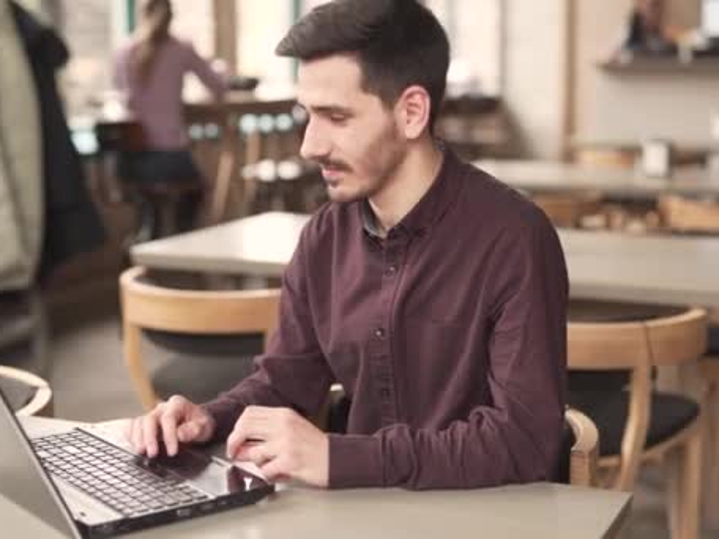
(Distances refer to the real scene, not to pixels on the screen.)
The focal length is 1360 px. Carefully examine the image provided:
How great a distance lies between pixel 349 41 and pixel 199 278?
3.61 m

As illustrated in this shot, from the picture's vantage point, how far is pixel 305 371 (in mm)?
1836

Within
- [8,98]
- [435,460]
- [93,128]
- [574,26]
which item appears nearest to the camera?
[435,460]

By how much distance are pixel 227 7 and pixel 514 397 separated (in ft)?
26.1

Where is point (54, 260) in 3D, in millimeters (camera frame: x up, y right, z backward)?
(31, -1085, -4859)

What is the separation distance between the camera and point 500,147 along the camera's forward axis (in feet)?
38.1

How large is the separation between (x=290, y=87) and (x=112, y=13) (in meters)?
2.05

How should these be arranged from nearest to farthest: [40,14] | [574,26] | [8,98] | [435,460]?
[435,460]
[8,98]
[40,14]
[574,26]

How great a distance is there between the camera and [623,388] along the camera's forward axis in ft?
8.84

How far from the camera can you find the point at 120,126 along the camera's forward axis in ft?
18.9

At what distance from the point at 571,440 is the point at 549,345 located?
0.24 metres

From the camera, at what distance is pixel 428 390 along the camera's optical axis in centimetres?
172

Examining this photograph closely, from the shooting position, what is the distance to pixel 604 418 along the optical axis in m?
2.70

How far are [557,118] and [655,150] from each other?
6.35 metres

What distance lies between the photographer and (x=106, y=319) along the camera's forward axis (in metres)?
6.23

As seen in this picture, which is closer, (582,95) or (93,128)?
(93,128)

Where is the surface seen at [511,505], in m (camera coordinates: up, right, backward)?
(-0.24, 0.15, -1.38)

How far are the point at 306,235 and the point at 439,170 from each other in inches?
8.5

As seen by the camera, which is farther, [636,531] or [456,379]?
[636,531]

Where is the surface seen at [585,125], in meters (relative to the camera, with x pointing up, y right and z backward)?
(1.19, 1.87, -11.27)

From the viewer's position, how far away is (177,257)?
10.9ft

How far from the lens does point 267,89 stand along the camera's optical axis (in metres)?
9.74

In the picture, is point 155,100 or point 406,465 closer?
point 406,465
